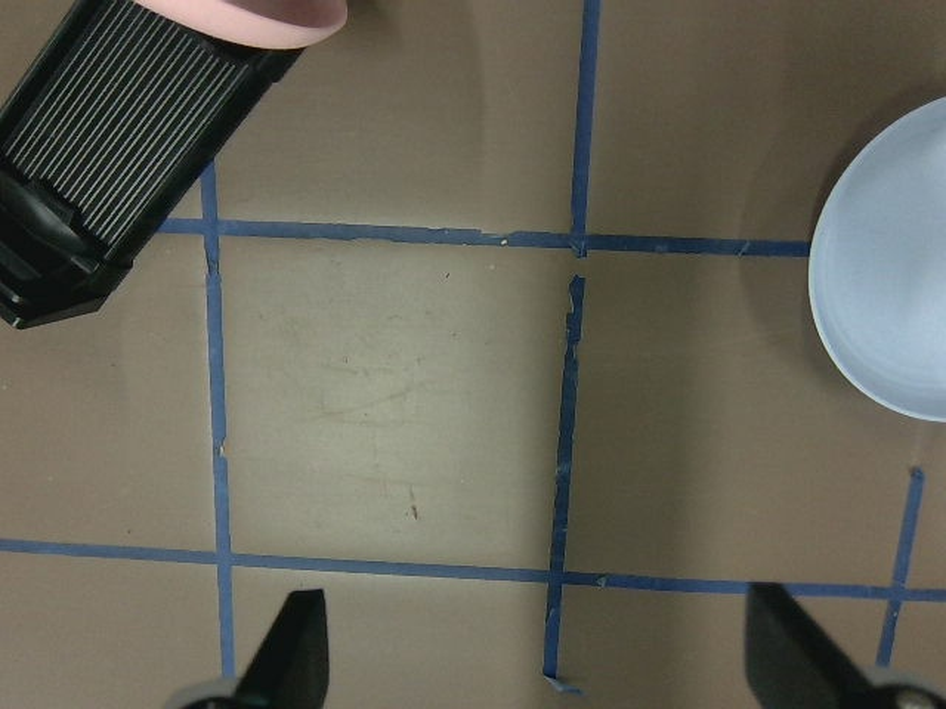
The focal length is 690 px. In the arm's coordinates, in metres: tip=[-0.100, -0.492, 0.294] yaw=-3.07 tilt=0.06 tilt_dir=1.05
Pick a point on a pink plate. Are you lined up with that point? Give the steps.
Pink plate: pixel (254, 22)
Going straight down, the gripper lands at: (513, 368)
Offset right in the image ~ -0.110 m
Offset up in the image ~ 0.180 m
Image right, in the arm's axes = (cos(yaw), sin(yaw)) = (cos(-3.07), sin(-3.07)) = (-0.997, -0.072)
Image up, in the arm's axes = (-sin(yaw), cos(yaw)) = (0.072, -0.997)
Move = offset right * image right + offset up * image up = -0.110 * (-0.997, -0.072) + 0.180 * (0.072, -0.997) = (0.123, -0.172) m
Target = tip + move = (-0.100, -0.492) + (0.123, -0.172) = (0.023, -0.664) m
Distance to move = sqrt(0.123**2 + (-0.172)**2) = 0.211 m
Lined up (within 0.02 m)? 0.211 >= 0.02, so no
